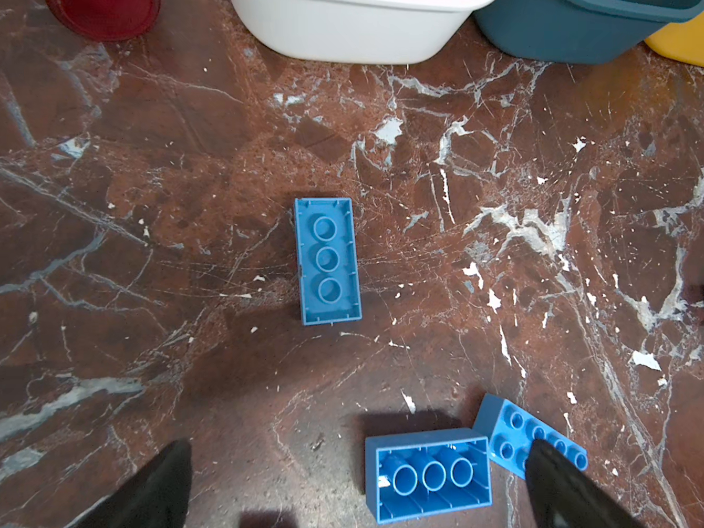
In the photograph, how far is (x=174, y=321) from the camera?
0.592ft

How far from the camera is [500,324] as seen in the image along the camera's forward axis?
229 millimetres

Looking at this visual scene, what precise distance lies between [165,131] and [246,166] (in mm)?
45

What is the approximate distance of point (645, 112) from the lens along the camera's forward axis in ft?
0.969

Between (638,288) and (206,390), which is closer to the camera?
(206,390)

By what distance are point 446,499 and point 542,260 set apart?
6.15 inches

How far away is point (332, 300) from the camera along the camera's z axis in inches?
7.57

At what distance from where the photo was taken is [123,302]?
0.576ft

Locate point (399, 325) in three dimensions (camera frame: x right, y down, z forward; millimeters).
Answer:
(28, 34, 211)

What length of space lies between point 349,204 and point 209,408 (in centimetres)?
12.3

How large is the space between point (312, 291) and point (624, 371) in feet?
0.758

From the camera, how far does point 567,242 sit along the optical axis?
25.3 cm

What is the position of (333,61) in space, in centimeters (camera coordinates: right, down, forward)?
(-1.1, -11.6, 21.5)

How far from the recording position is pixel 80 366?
0.549ft

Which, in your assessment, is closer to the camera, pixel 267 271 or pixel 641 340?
pixel 267 271

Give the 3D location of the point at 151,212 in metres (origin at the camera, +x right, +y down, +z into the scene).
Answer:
(-0.104, -0.025, 0.185)

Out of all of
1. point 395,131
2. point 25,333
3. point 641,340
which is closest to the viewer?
point 25,333

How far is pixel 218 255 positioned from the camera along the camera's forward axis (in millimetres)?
190

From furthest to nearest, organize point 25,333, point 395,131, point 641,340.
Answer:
point 641,340 → point 395,131 → point 25,333

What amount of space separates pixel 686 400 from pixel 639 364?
0.050 metres

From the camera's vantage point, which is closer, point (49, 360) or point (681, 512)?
point (49, 360)

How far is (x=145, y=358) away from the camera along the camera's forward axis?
0.574ft

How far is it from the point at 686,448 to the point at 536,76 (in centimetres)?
28.1
